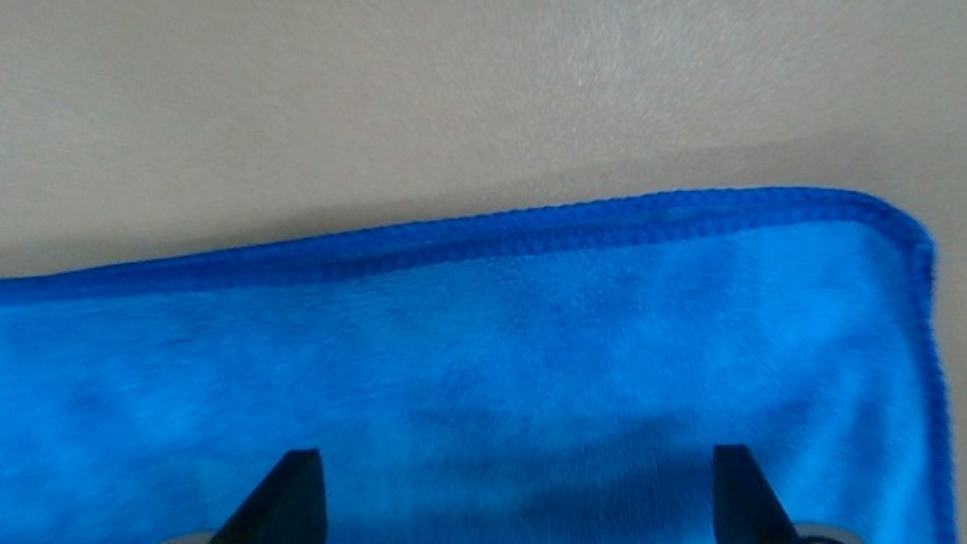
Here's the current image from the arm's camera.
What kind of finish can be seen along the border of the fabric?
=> The border has a stitched, ridged edging in a darker blue.
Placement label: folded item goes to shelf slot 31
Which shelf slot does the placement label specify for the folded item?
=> Shelf slot 31
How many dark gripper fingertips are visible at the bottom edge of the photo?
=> Two dark gripper fingertips are visible.
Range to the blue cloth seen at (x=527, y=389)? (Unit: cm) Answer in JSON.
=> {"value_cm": 16.3}
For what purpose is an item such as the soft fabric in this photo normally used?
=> Wiping and drying surfaces
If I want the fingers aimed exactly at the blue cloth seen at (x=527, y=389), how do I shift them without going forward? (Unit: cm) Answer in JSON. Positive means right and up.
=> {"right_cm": 0.2, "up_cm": 1.8}
